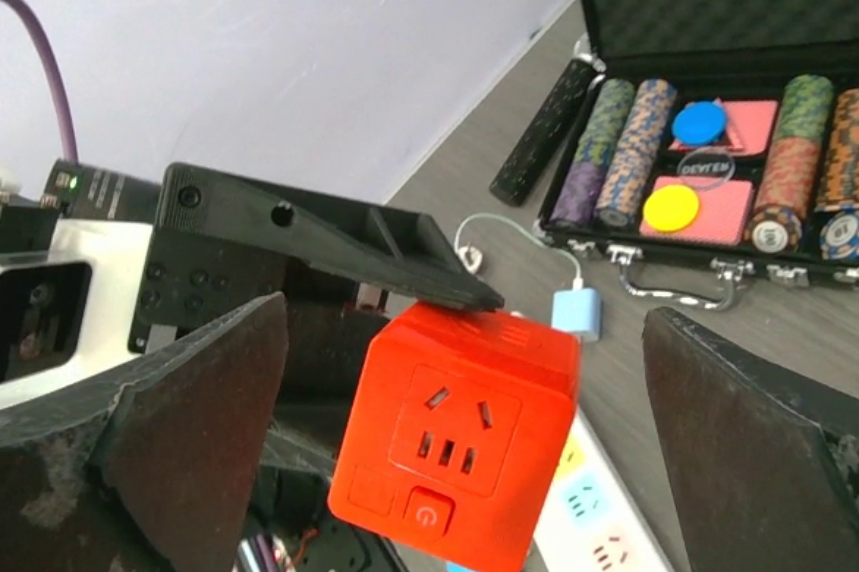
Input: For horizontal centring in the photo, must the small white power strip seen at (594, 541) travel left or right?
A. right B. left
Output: B
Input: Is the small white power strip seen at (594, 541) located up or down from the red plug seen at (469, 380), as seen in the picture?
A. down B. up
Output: A
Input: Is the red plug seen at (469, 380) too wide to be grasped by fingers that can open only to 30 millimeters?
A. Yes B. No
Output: A
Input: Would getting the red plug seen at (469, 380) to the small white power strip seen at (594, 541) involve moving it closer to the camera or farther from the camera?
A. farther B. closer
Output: A
